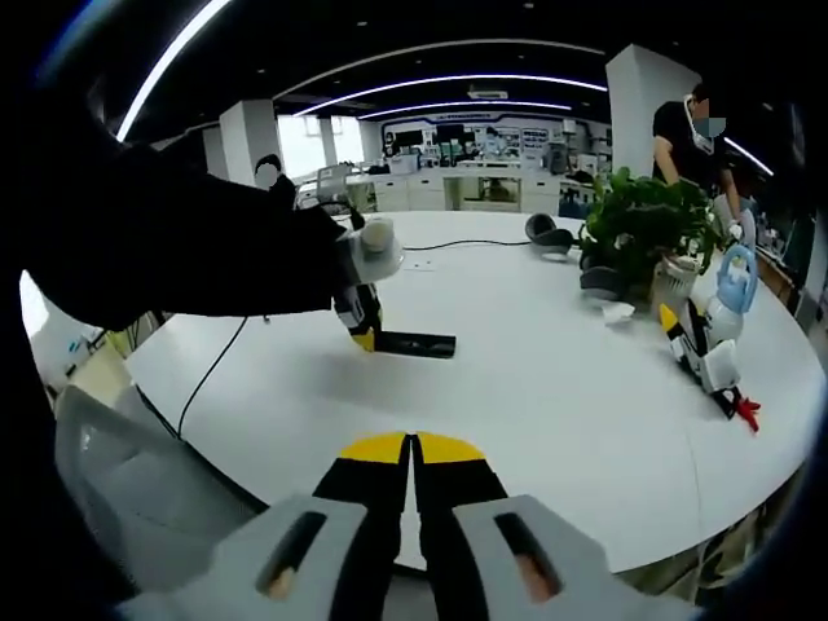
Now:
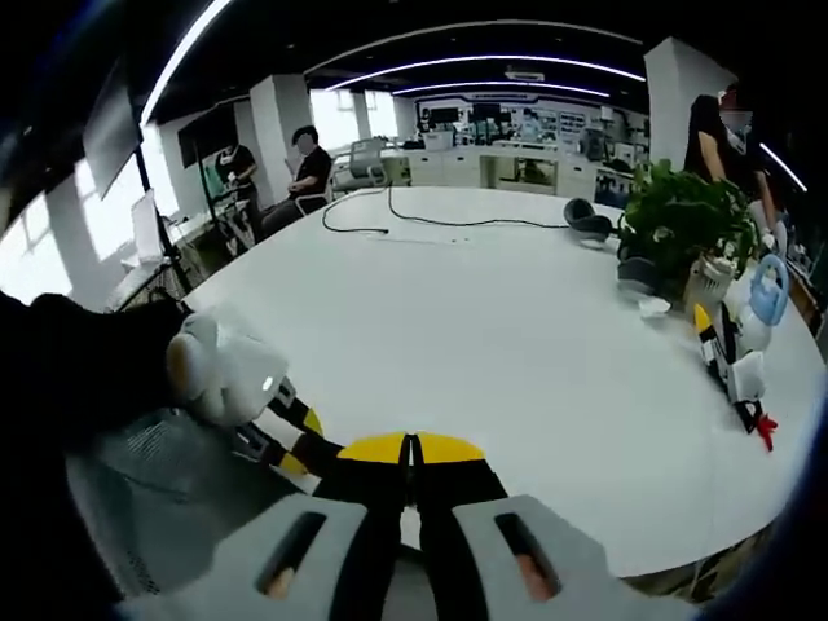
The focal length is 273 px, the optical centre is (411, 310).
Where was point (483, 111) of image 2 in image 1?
[447, 133]
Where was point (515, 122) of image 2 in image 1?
[479, 141]
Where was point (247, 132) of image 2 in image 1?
[217, 160]
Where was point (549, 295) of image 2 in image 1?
[513, 311]
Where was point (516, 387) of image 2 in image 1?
[485, 402]
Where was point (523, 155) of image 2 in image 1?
[487, 174]
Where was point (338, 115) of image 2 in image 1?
[305, 141]
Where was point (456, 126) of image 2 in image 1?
[420, 148]
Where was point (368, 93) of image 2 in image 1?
[334, 119]
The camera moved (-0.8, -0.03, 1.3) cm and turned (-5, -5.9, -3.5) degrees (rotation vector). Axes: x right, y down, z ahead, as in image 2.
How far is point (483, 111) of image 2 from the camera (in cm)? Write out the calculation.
In image 1: (447, 133)
Lens distortion: too large to triangulate
Depth ≈ 396.0 cm
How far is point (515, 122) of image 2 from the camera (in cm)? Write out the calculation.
In image 1: (479, 141)
Lens distortion: too large to triangulate
Depth ≈ 384.0 cm
